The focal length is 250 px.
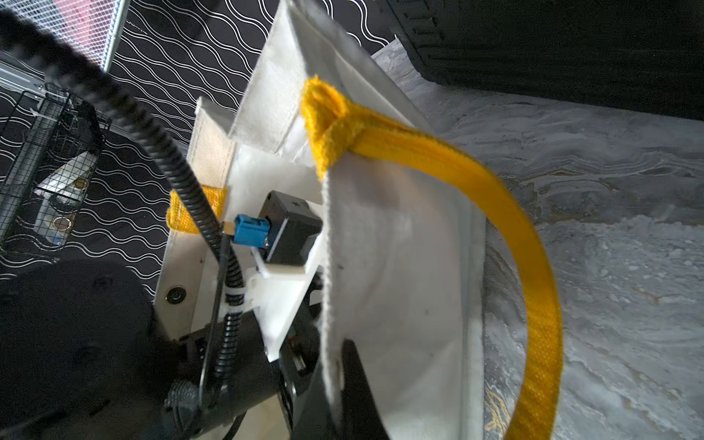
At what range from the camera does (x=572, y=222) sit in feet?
0.67

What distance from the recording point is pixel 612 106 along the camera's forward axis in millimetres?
189

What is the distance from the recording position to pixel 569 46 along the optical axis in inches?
6.60

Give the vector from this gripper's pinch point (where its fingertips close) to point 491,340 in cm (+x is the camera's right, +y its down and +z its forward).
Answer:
(13.4, 5.4, 12.6)

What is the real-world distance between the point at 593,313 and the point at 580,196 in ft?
0.28

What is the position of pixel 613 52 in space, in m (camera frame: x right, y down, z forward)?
(0.172, -0.096, 0.155)

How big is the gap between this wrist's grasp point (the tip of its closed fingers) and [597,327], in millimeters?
208

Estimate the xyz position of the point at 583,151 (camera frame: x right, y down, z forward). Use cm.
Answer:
(20.8, -5.2, 21.0)

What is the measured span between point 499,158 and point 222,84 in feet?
1.95

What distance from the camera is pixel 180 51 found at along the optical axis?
1.686 ft

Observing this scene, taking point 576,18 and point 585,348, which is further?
point 585,348

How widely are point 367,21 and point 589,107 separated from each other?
1.184ft

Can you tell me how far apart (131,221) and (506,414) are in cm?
90.2

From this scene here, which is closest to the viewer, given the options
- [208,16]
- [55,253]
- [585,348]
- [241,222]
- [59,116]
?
[241,222]

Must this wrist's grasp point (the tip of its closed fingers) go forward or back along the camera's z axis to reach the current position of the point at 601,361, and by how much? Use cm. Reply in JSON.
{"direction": "forward", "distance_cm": 8.0}

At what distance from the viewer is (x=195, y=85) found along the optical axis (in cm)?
58.8

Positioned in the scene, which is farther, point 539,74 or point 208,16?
point 208,16

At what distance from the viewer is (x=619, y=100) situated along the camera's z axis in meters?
0.18

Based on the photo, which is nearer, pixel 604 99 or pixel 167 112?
pixel 604 99

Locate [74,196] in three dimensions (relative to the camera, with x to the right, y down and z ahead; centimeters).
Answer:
(-59.1, -3.9, 54.3)

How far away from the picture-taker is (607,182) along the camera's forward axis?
196mm

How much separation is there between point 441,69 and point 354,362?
0.966 feet

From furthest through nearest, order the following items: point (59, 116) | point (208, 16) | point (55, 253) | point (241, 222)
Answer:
point (59, 116) > point (55, 253) > point (208, 16) > point (241, 222)

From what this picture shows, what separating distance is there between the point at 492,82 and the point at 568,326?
0.21 meters

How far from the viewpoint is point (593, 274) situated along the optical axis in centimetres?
18.9

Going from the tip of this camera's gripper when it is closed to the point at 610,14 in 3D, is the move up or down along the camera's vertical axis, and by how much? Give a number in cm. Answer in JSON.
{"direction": "up", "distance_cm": 15.7}

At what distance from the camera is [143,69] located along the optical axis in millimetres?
562
